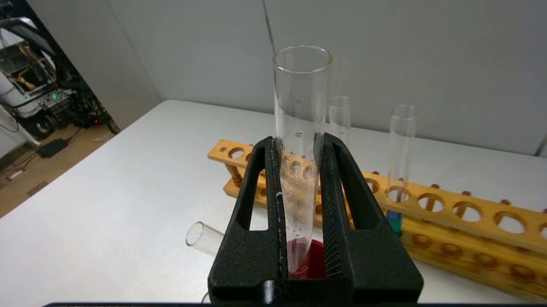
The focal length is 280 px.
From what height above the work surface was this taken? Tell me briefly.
It's 313 millimeters up.
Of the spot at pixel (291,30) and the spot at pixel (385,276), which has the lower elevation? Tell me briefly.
It's the spot at pixel (291,30).
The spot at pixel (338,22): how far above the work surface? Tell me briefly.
It's 185 millimeters up.
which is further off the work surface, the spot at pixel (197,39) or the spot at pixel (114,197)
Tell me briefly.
It's the spot at pixel (197,39).
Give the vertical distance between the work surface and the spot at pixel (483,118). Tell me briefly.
Its height is 52 millimeters.
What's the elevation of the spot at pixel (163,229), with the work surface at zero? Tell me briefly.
Its height is 0 millimeters.
